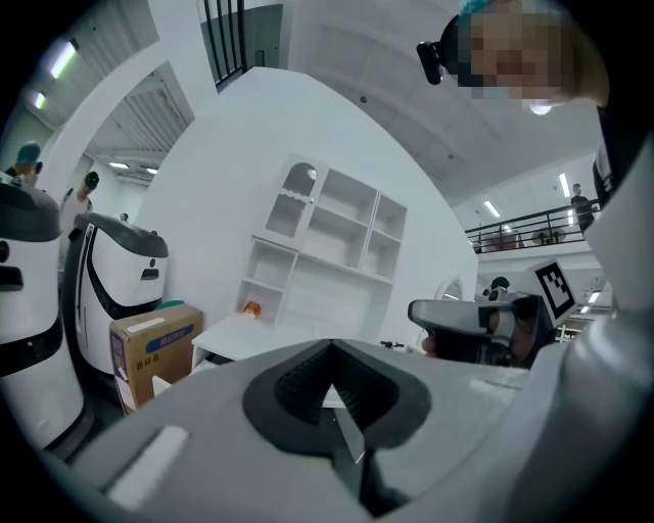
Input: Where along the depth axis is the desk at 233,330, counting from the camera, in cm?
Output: 64
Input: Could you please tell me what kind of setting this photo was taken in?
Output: A large indoor room with white walls
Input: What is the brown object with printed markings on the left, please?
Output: A cardboard box
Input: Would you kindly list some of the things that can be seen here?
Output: There are white and black robot-like machines, a white shelving unit, a carton, a railing, ceiling lights and several people.
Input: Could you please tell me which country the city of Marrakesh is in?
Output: Marrakesh is in Morocco.
